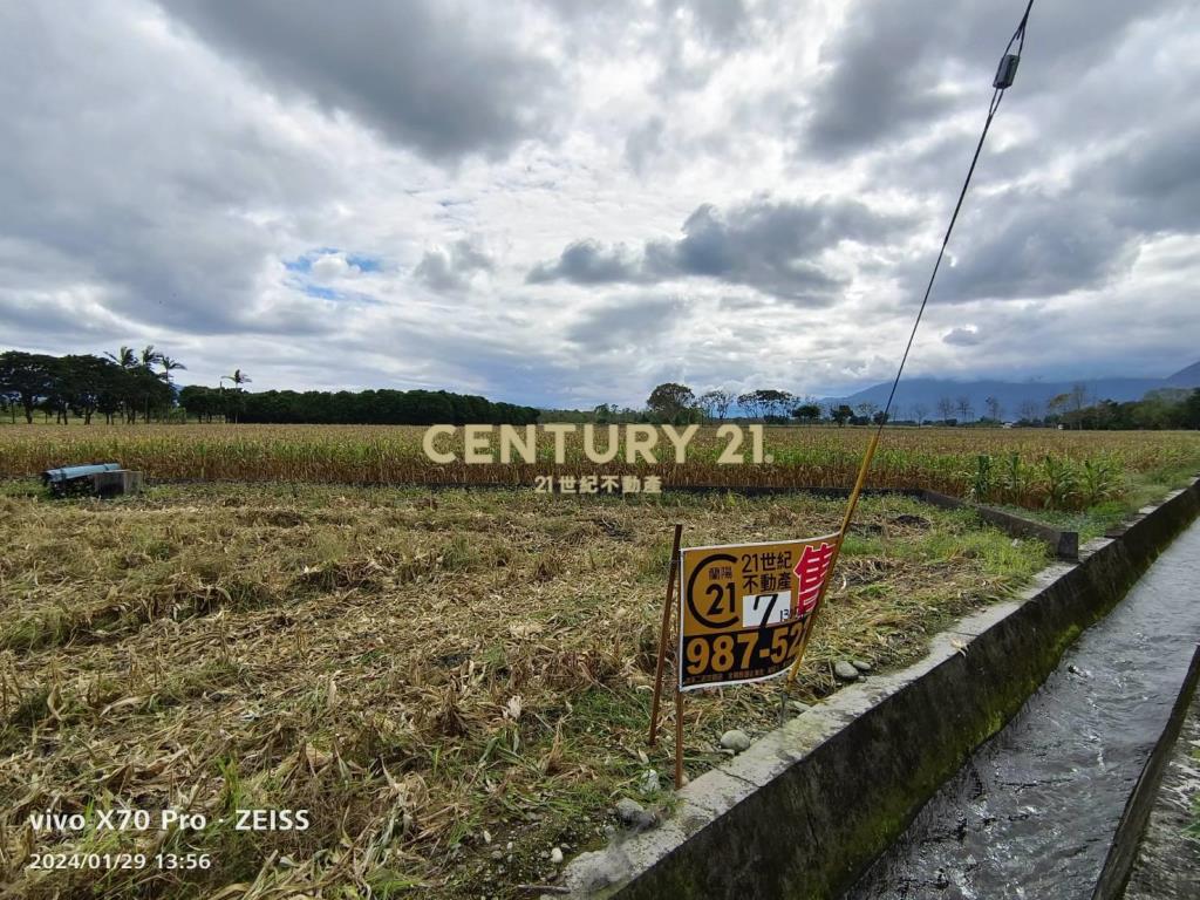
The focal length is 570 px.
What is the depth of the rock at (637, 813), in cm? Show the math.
Edge pixels: (615, 805), (653, 824)
True size ≈ 15.1 cm
Size in the image = √((653 − 615)² + (824 − 805)²) = 42 px
Distance = focal length × true size / size in the image = 570 × 15.1 / 42 = 204.9 cm
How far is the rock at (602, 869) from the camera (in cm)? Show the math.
Edge pixels: (564, 884), (631, 860)
True size ≈ 21.7 cm
Size in the image = √((631 − 564)² + (884 − 860)²) = 71 px
Distance = focal length × true size / size in the image = 570 × 21.7 / 71 = 174.2 cm
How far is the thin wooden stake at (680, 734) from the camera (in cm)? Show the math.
Edge pixels: (680, 691), (678, 790)
True size ≈ 36.5 cm
Size in the image = √((680 − 678)² + (790 − 691)²) = 99 px
Distance = focal length × true size / size in the image = 570 × 36.5 / 99 = 210.2 cm
